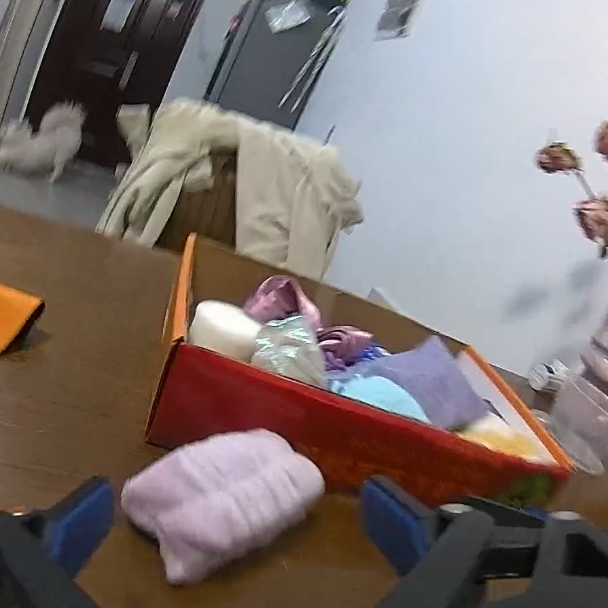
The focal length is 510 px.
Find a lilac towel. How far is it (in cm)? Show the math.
Pixel: (222, 504)
Opposite edges: (191, 442), (257, 549)
Size in the image = sqrt((257 - 191)^2 + (549 - 442)^2) = 126 px
Actual size ≈ 5.9 cm
Distance = focal length * actual size / size in the image = 510 * 5.9 / 126 = 23.9 cm
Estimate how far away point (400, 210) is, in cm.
161.5
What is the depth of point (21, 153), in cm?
323.1
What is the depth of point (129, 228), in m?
1.052
